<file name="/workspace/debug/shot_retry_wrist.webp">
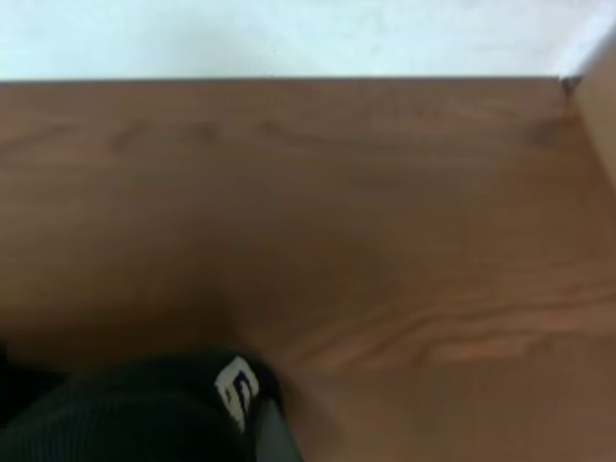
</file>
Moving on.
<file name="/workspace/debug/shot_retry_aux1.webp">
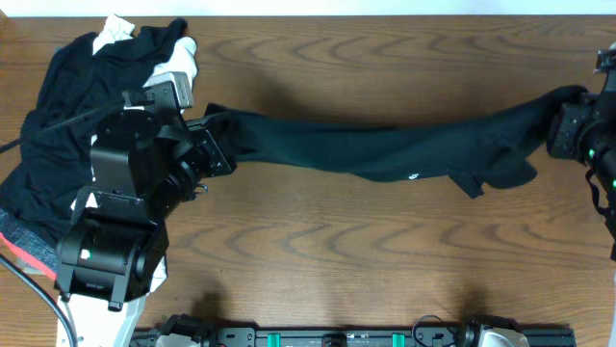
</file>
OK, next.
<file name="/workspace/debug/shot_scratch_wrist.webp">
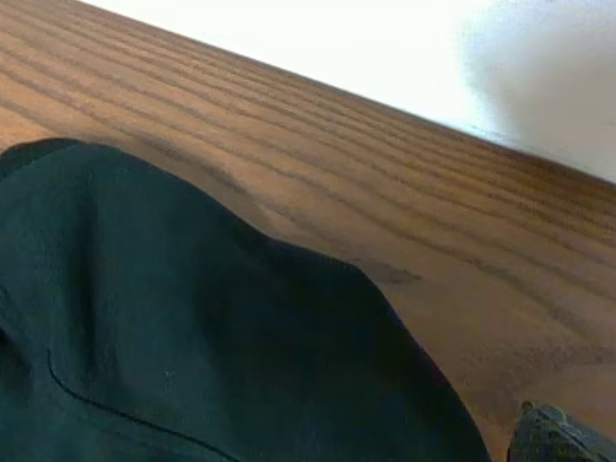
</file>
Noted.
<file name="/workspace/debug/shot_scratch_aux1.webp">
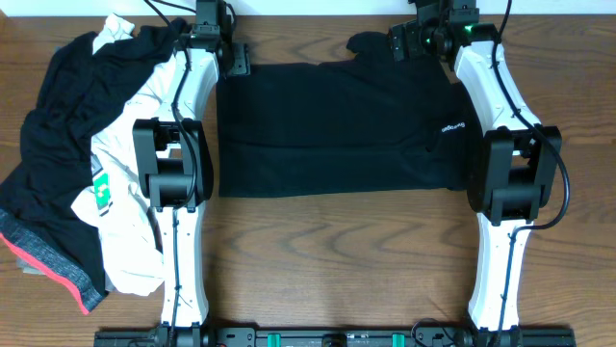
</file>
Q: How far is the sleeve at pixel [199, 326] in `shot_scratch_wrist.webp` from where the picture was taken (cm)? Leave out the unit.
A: 20.1
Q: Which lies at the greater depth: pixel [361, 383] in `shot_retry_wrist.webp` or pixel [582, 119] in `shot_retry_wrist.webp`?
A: pixel [582, 119] in `shot_retry_wrist.webp`
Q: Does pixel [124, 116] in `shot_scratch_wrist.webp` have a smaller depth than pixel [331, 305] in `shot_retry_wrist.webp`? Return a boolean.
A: true
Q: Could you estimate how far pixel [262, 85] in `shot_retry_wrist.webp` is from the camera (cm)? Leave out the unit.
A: 67.2
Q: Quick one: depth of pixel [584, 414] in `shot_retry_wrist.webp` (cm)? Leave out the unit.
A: 54.9
